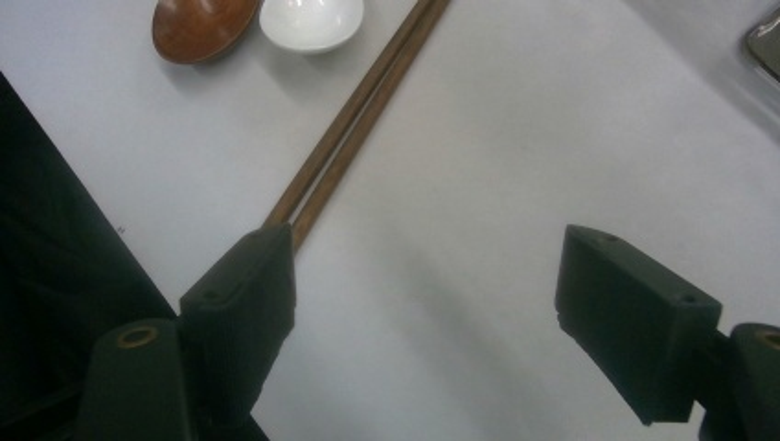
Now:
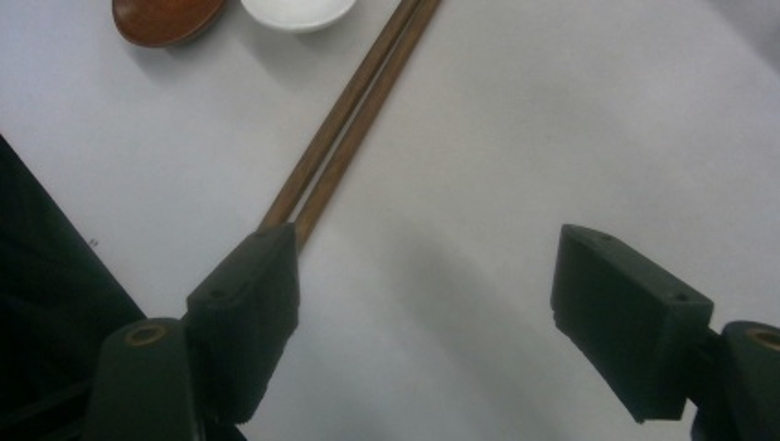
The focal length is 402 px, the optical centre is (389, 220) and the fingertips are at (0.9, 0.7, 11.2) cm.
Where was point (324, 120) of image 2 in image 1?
[328, 128]
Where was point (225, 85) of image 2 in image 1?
[243, 98]
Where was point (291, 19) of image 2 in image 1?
[302, 42]
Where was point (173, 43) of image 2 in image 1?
[200, 61]
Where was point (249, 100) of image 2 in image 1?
[263, 111]
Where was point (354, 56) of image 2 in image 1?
[355, 74]
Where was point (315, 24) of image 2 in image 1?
[322, 47]
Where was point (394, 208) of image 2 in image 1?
[388, 207]
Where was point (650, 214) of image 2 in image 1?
[615, 216]
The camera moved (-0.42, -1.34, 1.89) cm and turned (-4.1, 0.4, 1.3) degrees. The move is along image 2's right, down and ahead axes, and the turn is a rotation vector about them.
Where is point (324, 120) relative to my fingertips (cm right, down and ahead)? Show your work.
In image 1: (328, 128)
Lens distortion: small
Without the rotation = (328, 128) rotated by (4.1, -0.4, -1.3) degrees = (321, 99)
Parallax in y = 99 − 120 = -21 px
Pixels from centre = 99 − 220 = -121 px
Depth = (focal length × move down − pixels from centre × move ahead) / parallax = (402 × (-1.34) − (-121) × 1.89) / (-21) = (-538.68 − (-228.69)) / (-21) = -309.99 / (-21) = 14.8 cm
Right of the camera = (x − centre x) × depth / focal length = (324 − 389) × 14.8 / 402 = -2.4 cm
Down from the camera = (y − centre y) × depth / focal length = (120 − 220) × 14.8 / 402 = -3.7 cm
Offset = (right, down, depth) − fingertips = (-2.4, -3.7, 14.8) − (0.9, 0.7, 11.2) = (-3.3, -4.4, 3.6) cm
Between the fingers? no
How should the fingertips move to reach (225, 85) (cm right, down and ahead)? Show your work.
In image 1: (243, 98)
Lens distortion: small
Without the rotation = (243, 98) rotated by (4.1, -0.4, -1.3) degrees = (233, 69)
Parallax in y = 69 − 85 = -16 px
Pixels from centre = 69 − 220 = -151 px
Depth = (focal length × move down − pixels from centre × move ahead) / parallax = (402 × (-1.34) − (-151) × 1.89) / (-16) = (-538.68 − (-285.39)) / (-16) = -253.29 / (-16) = 15.8 cm
Right of the camera = (x − centre x) × depth / focal length = (225 − 389) × 15.8 / 402 = -6.4 cm
Down from the camera = (y − centre y) × depth / focal length = (85 − 220) × 15.8 / 402 = -5.3 cm
Offset = (right, down, depth) − fingertips = (-6.4, -5.3, 15.8) − (0.9, 0.7, 11.2) = (-7.3, -6.0, 4.6) cm
Between the fingers? no
